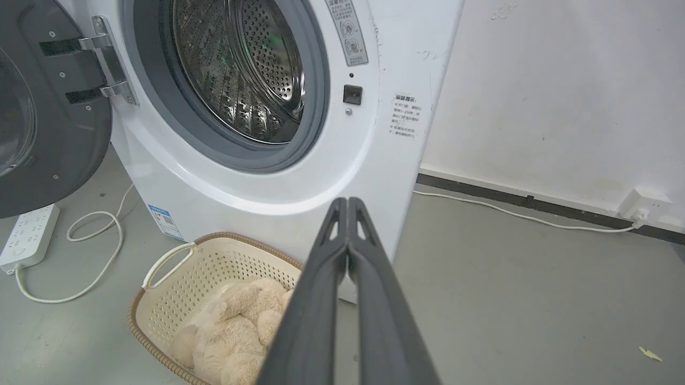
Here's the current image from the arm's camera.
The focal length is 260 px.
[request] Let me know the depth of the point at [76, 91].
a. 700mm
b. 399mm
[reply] b.
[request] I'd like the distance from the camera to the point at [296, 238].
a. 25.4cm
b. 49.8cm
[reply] b.
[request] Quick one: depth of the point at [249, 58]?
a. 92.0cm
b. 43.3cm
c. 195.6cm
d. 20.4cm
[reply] b.
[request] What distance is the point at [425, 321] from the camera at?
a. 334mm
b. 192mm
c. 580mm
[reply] c.
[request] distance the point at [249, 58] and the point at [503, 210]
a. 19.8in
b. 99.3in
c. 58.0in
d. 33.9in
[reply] d.
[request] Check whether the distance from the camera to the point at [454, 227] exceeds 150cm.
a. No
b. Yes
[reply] a.
